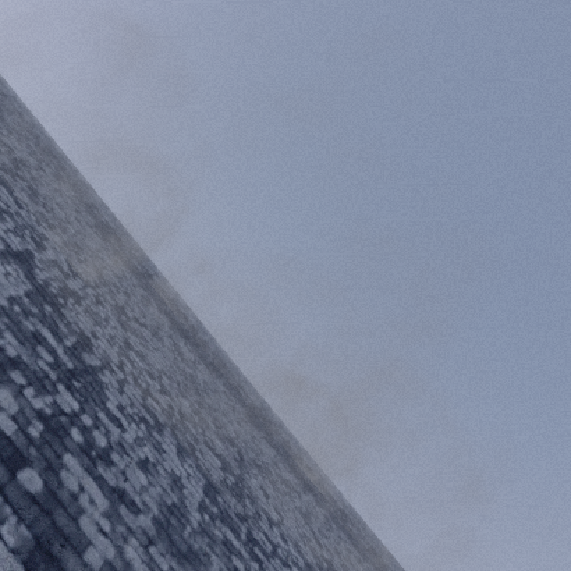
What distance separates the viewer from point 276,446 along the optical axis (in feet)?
41.2

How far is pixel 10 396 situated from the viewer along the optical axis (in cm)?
572

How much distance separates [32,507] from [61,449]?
98cm

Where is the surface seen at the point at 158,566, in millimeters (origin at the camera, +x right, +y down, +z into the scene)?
(-1826, 3947, 6098)

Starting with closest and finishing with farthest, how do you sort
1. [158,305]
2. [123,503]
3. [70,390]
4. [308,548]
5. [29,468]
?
[29,468], [123,503], [70,390], [308,548], [158,305]

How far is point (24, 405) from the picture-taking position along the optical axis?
19.1ft

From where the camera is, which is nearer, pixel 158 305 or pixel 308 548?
pixel 308 548

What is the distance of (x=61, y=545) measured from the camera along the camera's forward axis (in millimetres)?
5029

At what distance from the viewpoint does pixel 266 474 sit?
35.7ft

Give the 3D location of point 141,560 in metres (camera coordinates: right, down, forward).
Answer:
(-2.00, 3.76, 5.90)

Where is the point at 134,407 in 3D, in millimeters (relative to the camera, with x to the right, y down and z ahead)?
(-2845, 2264, 8010)

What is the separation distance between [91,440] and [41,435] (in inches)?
35.4

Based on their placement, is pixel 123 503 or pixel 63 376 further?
pixel 63 376

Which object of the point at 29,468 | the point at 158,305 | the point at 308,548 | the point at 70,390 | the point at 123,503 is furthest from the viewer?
the point at 158,305

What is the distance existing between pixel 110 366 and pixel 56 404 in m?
1.84

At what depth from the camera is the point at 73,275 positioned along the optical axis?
30.0 ft

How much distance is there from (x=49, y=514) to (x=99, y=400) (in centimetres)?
231

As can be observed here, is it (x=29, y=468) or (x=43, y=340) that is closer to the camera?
(x=29, y=468)

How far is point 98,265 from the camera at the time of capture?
10.4 meters

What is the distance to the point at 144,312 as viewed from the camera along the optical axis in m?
10.9

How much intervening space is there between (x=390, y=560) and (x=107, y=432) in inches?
413

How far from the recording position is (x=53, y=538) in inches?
197

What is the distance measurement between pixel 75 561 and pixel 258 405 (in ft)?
26.5
